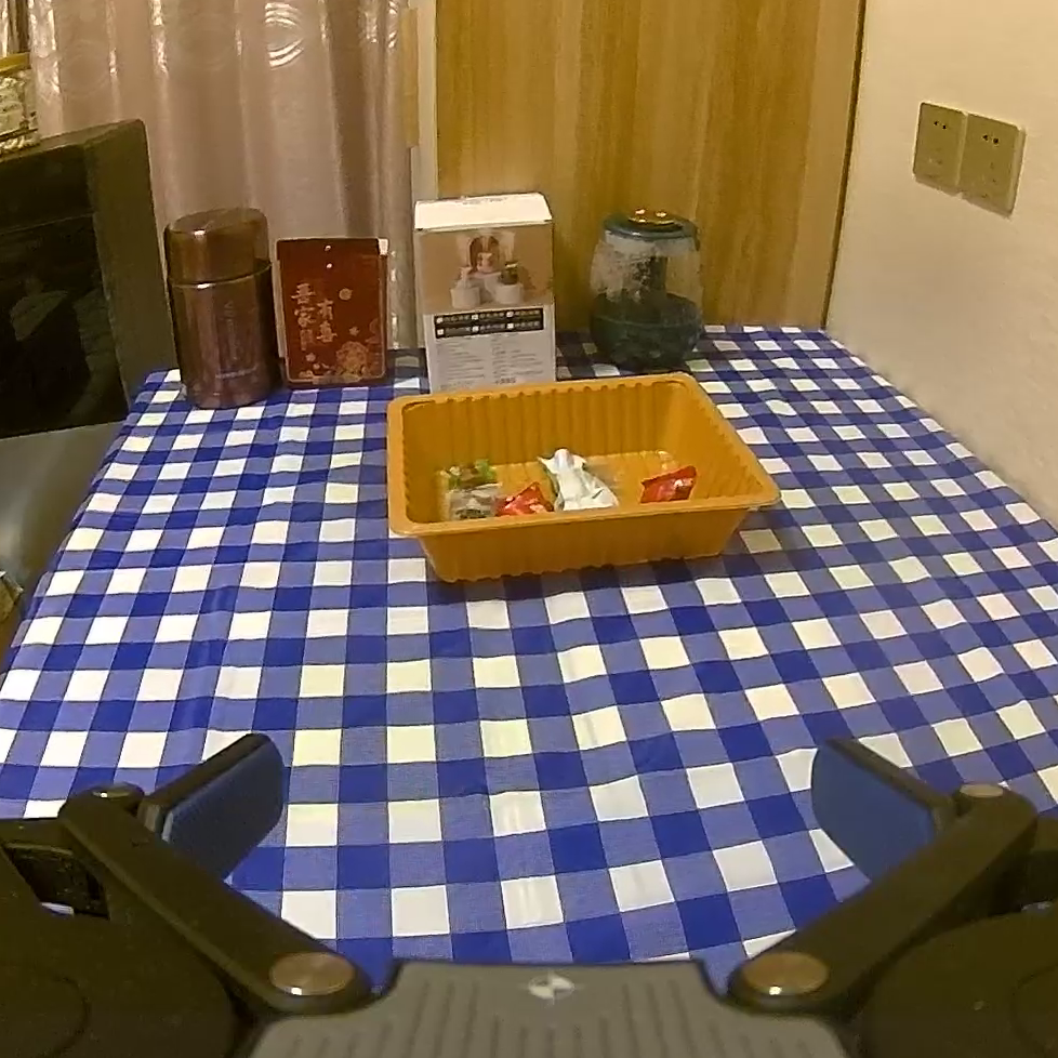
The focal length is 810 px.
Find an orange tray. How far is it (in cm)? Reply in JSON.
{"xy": [645, 425], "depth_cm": 72.5}
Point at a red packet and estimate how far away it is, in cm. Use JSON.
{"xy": [332, 278], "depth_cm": 76.6}
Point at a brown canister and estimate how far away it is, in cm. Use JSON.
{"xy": [219, 254], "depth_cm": 71.9}
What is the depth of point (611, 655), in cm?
52.2
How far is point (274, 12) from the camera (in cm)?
131.2
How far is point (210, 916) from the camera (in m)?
0.066
